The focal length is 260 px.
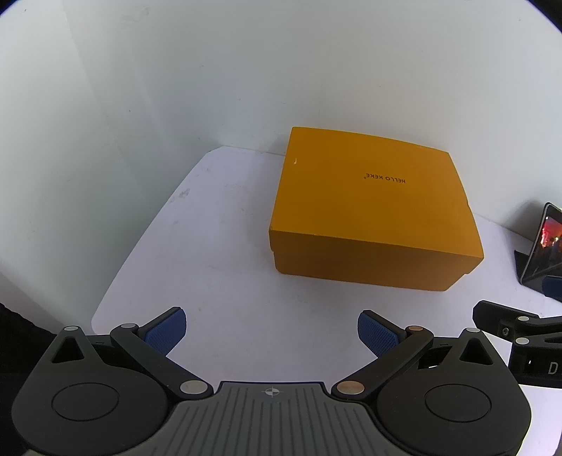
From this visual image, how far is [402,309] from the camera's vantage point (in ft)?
1.213

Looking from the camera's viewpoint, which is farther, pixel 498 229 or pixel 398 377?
pixel 498 229

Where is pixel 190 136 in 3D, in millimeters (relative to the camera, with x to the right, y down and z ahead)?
(-201, -269, 578)

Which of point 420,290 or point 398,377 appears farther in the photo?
point 420,290

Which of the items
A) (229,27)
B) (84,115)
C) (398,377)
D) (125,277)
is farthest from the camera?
(84,115)

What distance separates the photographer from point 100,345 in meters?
0.076

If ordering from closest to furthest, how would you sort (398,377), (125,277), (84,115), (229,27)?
(398,377) < (229,27) < (125,277) < (84,115)

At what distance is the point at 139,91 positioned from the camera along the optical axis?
49.0 cm

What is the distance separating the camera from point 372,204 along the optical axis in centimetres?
32.7

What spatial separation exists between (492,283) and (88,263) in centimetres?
109.4

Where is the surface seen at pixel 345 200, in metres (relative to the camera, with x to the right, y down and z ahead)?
(0.094, -0.060, 0.331)

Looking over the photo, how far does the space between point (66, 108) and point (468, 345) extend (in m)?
0.824

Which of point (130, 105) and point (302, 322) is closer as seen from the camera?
point (302, 322)

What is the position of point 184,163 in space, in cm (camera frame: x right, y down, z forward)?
(-24.3, -22.9, 67.0)

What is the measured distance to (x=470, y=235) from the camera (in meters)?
0.289

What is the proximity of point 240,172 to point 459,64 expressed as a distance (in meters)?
0.471

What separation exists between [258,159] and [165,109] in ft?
0.858

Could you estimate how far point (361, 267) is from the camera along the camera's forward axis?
34.9cm

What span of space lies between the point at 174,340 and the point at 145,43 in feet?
1.909

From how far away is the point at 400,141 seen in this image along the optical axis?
397 mm

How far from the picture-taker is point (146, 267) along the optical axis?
43.5 cm

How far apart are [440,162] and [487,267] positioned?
23.1 centimetres

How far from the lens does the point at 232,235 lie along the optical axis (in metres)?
0.458
